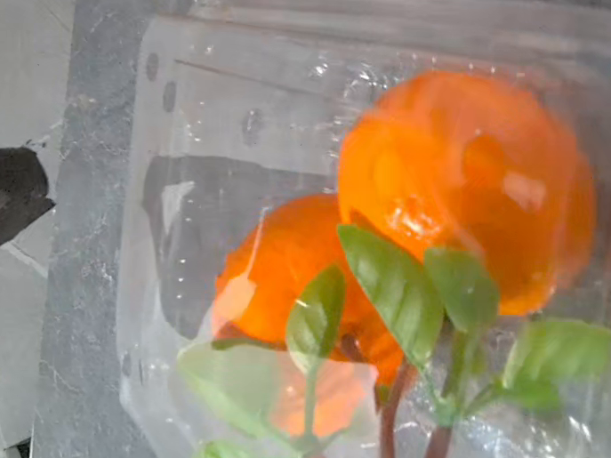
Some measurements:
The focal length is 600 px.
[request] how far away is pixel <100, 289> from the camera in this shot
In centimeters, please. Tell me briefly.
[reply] Looks like 45.3 centimeters.
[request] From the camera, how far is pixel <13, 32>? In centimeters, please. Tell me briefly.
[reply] Depth: 55.6 centimeters.
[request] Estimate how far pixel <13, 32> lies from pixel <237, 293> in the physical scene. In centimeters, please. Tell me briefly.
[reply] roughly 47.7 centimeters
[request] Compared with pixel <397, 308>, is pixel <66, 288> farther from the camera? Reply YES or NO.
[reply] YES
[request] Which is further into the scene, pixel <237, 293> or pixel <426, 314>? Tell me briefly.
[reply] It would be pixel <237, 293>.
